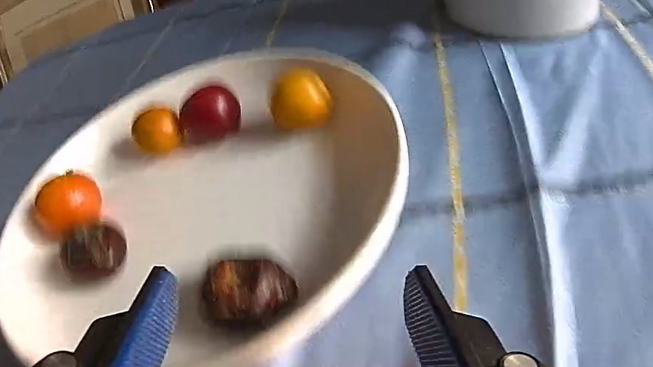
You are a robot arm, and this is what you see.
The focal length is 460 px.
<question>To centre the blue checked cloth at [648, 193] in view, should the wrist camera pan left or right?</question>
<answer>right</answer>
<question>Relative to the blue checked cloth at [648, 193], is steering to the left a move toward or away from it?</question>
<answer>away from</answer>
